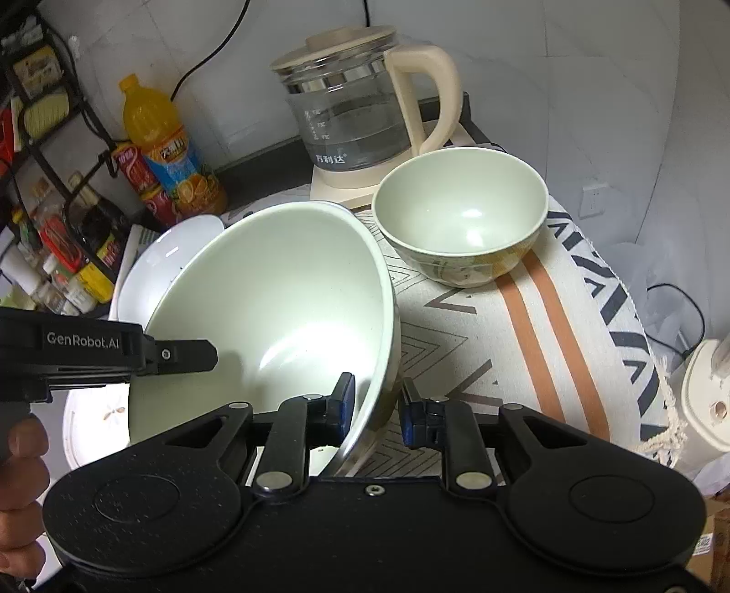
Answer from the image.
how about the orange juice bottle seen at (169, 151), is it farther than 8.4 inches from the camera
Answer yes or no. Yes.
how about the smaller green bowl seen at (461, 215), is it farther than 8 inches from the camera
Answer yes or no. Yes.
how about the large pale green bowl seen at (274, 310), is it farther than 12 inches from the camera
Answer yes or no. No.
how about the spot at pixel (633, 151), is it farther than 13 inches from the camera
Answer yes or no. Yes.
